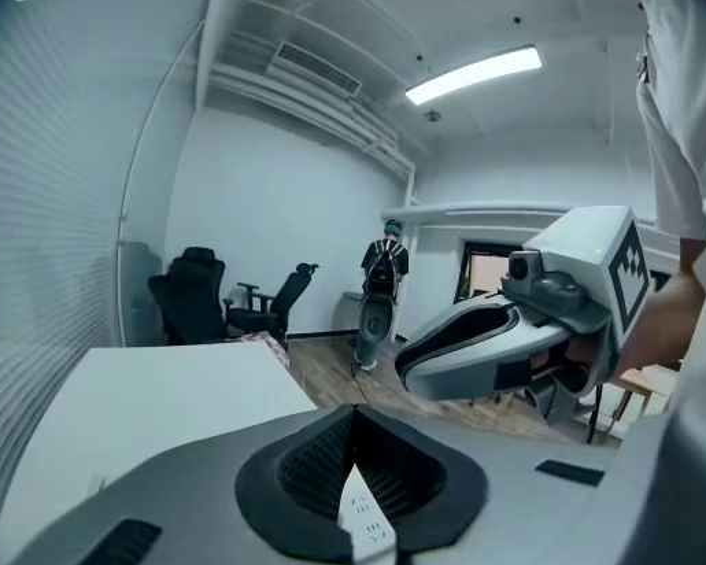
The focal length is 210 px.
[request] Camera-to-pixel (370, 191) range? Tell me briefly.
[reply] 3.07 m, roughly.
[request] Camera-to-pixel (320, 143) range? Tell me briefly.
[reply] 2.48 m, roughly.
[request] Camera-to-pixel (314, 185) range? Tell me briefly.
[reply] 2.53 m, roughly.
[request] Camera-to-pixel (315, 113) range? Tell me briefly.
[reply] 2.01 m, roughly.
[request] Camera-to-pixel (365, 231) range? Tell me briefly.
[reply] 3.12 m, roughly.
